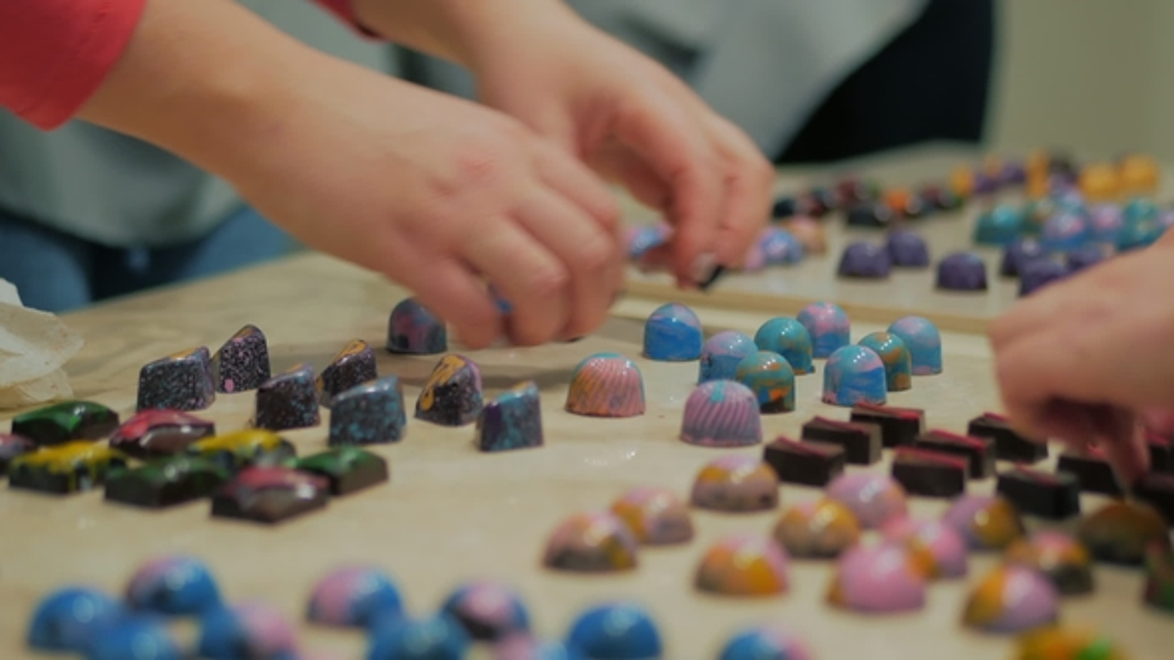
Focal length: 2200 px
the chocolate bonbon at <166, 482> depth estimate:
719 millimetres
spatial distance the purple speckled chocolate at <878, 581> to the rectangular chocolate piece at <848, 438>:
138 millimetres
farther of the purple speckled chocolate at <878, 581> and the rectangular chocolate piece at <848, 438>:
the rectangular chocolate piece
